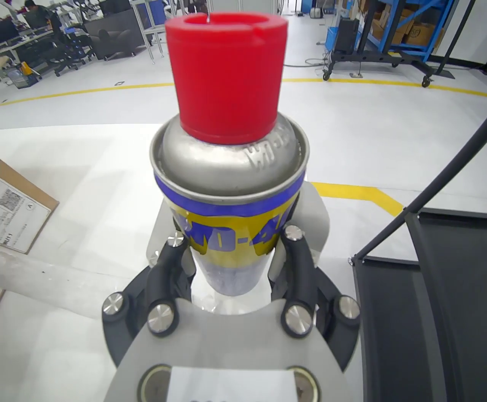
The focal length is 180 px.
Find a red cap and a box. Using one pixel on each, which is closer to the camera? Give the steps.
Red cap: at (227, 60), depth ≈ 4.5 cm
Box: at (377, 32), depth ≈ 189.7 cm
Depths: 4.5 < 189.7
Closer to the camera: red cap
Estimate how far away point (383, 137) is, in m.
1.188
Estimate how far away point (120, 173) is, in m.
0.336
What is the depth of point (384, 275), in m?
0.612
